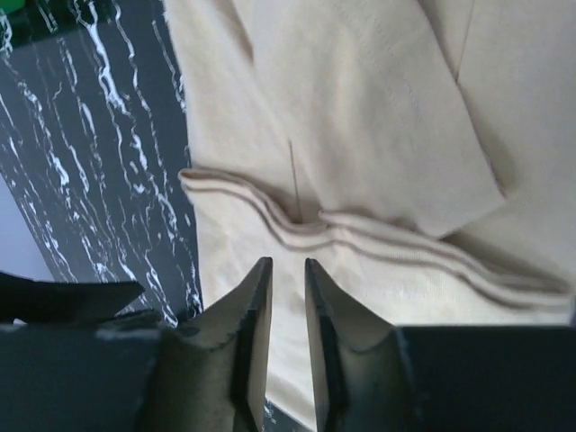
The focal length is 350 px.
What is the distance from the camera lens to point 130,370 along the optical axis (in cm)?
3.2

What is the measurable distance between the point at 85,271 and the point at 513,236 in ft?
1.822

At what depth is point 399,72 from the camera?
0.132 metres

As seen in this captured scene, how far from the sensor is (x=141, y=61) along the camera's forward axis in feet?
0.776

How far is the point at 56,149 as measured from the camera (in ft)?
1.266

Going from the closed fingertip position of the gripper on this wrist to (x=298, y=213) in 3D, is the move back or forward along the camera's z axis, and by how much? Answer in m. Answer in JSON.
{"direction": "forward", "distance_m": 0.051}

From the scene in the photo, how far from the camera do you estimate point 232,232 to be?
0.249 meters

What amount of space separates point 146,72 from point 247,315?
215 mm

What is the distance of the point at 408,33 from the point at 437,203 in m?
0.066

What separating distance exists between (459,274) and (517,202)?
3.9 cm

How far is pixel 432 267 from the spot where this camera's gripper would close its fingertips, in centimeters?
6.6

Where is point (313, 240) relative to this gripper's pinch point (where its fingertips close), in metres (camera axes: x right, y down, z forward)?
(0.014, -0.008, 0.047)

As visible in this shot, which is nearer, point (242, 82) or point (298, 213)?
point (242, 82)

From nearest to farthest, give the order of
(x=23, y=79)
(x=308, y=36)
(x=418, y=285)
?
(x=308, y=36) < (x=418, y=285) < (x=23, y=79)

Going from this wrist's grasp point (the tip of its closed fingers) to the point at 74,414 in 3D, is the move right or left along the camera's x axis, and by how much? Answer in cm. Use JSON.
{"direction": "left", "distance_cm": 1.7}

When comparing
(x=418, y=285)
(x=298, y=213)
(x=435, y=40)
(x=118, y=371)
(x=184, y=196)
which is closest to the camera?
(x=118, y=371)

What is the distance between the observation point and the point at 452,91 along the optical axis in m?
0.125

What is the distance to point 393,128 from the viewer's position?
14.3 cm

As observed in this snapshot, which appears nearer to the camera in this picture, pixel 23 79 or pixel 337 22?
pixel 337 22

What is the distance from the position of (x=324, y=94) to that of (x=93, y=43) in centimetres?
20.9

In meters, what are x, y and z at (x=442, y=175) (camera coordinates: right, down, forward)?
(0.060, -0.018, 0.140)

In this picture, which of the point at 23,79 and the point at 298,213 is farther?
the point at 23,79

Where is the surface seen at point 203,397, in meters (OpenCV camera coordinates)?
(-0.011, 0.023, 0.045)

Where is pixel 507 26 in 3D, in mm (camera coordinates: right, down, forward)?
(67, -60, 108)

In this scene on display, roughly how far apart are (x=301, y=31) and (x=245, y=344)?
12.6 centimetres

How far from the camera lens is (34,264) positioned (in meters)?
0.671

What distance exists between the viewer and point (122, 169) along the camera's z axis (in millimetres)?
317
